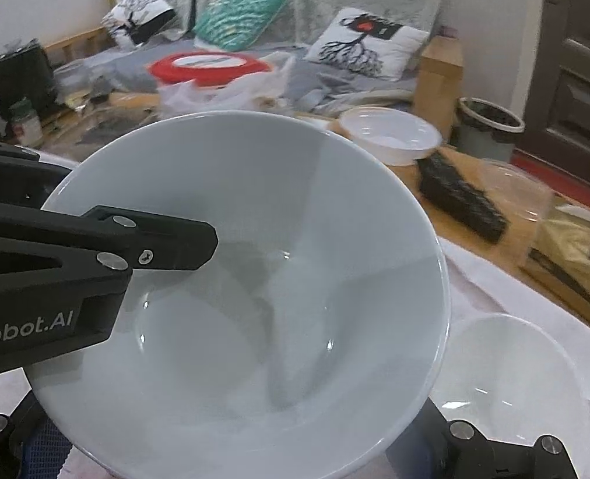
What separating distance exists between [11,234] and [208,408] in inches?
3.01

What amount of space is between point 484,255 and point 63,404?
0.382 metres

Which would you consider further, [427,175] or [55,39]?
[55,39]

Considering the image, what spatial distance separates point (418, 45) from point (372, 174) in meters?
1.386

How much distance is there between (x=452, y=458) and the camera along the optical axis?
0.221 feet

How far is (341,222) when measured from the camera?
129 millimetres

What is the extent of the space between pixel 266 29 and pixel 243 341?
166.1 centimetres

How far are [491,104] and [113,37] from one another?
1.959 meters

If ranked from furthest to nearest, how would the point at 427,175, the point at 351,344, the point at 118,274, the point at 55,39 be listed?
the point at 55,39, the point at 427,175, the point at 351,344, the point at 118,274

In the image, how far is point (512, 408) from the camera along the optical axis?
0.217 metres

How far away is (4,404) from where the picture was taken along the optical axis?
183 millimetres

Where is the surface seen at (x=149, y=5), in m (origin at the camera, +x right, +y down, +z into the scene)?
(-0.714, -1.294, 1.529)

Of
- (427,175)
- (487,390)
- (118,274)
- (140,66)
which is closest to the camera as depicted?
(118,274)

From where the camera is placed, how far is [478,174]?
46.8 centimetres

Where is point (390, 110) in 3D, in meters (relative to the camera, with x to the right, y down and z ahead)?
(0.157, -0.201, 0.528)

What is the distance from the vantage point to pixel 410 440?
7.8 cm

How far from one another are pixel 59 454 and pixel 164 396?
0.038 m

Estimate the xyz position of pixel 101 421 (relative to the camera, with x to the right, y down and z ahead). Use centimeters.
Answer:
(-4.4, 4.4, 6.8)

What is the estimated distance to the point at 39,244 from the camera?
0.181 ft

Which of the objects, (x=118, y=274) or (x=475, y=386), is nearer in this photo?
(x=118, y=274)

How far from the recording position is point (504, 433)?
7.94 inches

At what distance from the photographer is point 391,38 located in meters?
1.186

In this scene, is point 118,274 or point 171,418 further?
point 171,418
